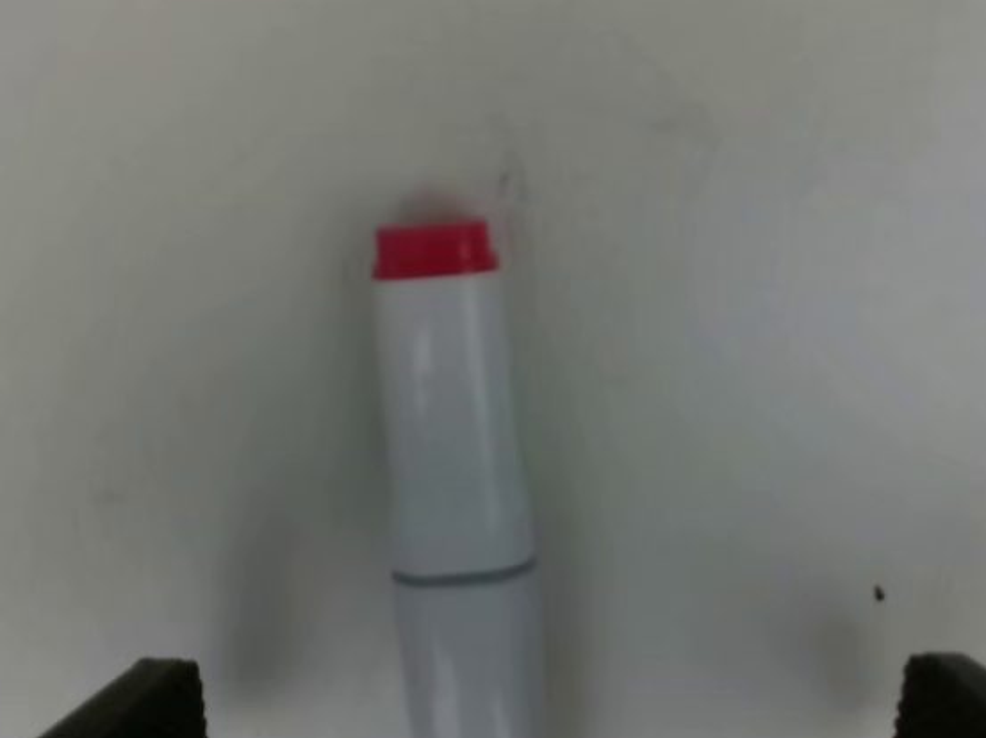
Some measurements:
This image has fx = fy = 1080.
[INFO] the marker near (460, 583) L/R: Left
